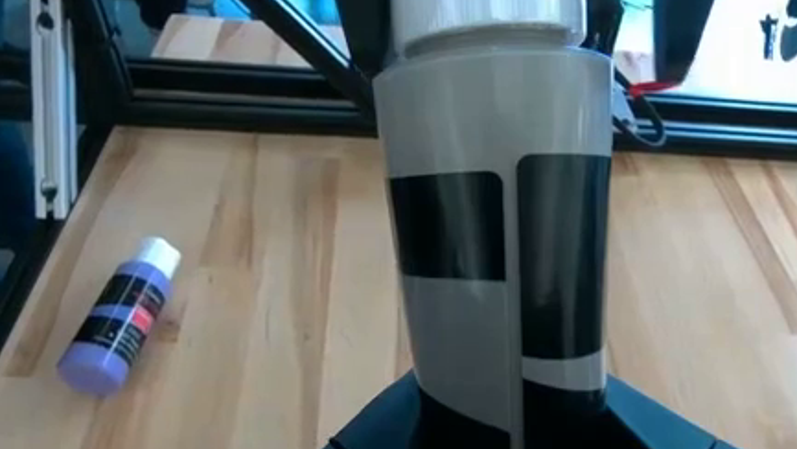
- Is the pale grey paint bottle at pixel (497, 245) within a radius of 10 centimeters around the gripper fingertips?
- yes
